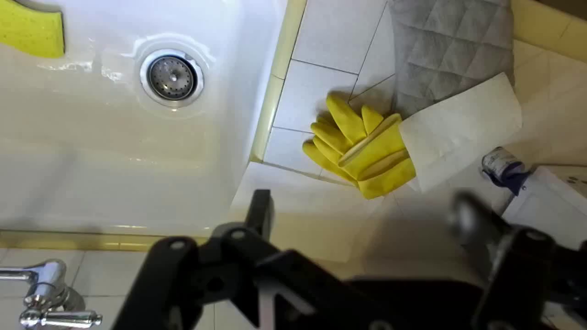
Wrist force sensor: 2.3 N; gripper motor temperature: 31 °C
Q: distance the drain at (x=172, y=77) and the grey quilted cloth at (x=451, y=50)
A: approximately 47.9 cm
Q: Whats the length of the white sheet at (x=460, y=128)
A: approximately 18.7 cm
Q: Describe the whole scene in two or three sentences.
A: A camera looks down on a white sink set into a tiled counter, with a metal tap at the lower left and a black gripper at the bottom edge. To the right of the sink are household items, including rubber gloves, a padded cloth and a white sheet.
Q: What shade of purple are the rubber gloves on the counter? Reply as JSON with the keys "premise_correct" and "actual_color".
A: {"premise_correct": false, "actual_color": "yellow"}
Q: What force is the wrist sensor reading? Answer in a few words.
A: 2.3 N
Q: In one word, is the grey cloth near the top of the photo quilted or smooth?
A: Quilted
